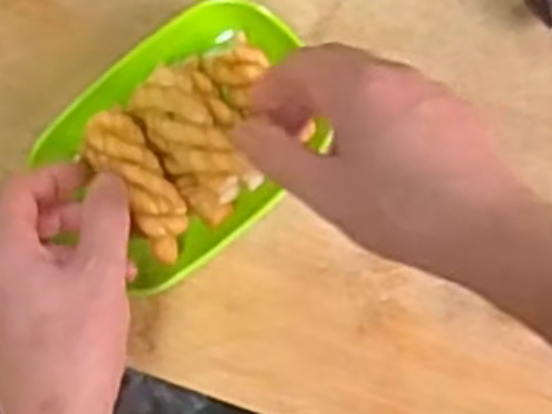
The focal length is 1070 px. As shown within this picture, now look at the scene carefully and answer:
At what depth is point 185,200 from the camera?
23.11 inches

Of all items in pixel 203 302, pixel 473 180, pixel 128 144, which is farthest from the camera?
pixel 203 302

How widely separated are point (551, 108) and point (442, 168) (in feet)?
0.699

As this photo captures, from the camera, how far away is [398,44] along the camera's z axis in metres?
0.637

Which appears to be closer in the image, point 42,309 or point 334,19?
point 42,309

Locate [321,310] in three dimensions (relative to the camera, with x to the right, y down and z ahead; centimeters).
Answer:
(2.7, 6.1, 62.7)

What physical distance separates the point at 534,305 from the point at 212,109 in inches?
9.44

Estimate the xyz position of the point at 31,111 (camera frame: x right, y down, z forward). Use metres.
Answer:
(-0.143, -0.056, 0.635)

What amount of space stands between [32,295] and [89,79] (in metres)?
0.185

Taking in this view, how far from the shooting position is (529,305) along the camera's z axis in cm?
42.8

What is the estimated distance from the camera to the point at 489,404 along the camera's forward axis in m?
0.624

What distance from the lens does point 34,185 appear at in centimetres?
56.2

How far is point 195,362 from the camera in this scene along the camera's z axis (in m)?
0.624

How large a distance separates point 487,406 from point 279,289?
5.54 inches

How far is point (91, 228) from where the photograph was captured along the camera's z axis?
1.747ft

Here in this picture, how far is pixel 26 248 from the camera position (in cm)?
51.3

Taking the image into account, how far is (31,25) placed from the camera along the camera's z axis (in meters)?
0.635

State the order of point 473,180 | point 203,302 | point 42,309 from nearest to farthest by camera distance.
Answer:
point 473,180 < point 42,309 < point 203,302

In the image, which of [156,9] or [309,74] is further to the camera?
[156,9]

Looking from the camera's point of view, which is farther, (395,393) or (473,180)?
(395,393)

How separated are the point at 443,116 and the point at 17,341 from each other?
21.6 centimetres

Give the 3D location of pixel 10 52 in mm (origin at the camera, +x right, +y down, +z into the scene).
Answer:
(-154, -90, 635)

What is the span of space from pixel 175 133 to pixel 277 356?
0.485 feet
